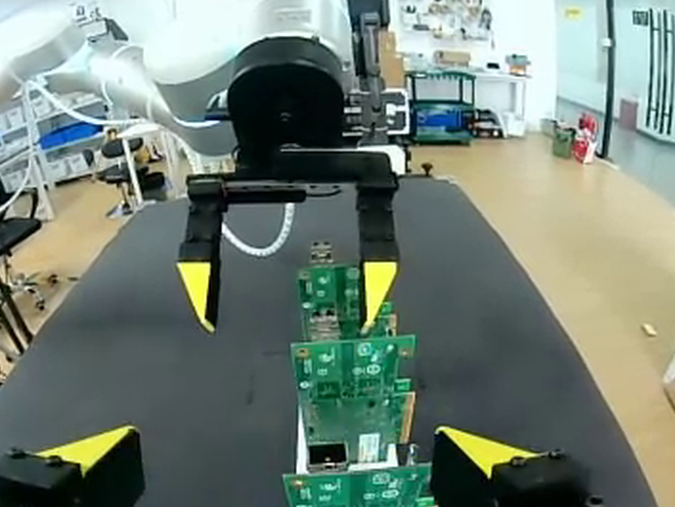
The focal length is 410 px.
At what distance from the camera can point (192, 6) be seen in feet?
10.911

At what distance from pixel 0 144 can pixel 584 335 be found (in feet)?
14.245

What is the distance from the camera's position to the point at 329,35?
0.282 m

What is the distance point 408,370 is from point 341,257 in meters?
0.233

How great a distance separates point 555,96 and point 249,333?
4997 millimetres

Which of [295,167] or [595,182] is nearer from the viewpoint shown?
[295,167]

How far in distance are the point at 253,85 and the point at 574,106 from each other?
496.0 cm

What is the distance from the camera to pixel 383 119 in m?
2.529

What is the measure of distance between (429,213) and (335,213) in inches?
6.43

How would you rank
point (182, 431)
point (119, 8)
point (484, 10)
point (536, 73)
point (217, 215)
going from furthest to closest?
point (536, 73) > point (484, 10) > point (119, 8) > point (182, 431) > point (217, 215)

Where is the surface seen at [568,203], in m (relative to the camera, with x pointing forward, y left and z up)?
(2.540, -1.656, 0.387)

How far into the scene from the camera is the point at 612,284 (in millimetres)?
1715

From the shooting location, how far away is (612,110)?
3426 millimetres

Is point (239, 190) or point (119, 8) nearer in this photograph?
point (239, 190)

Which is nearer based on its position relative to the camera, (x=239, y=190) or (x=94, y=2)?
(x=239, y=190)

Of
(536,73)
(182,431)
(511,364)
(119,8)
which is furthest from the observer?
(536,73)

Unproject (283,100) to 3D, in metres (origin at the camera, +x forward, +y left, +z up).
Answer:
(0.216, 0.029, 0.087)

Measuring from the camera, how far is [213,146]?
42.7 centimetres

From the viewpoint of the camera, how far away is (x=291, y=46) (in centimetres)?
20.4

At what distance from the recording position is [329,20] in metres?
0.290

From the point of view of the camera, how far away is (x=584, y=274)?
179.9cm

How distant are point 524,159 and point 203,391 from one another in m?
3.691

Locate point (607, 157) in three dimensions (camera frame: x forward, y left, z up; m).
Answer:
(3.571, -2.916, 1.093)
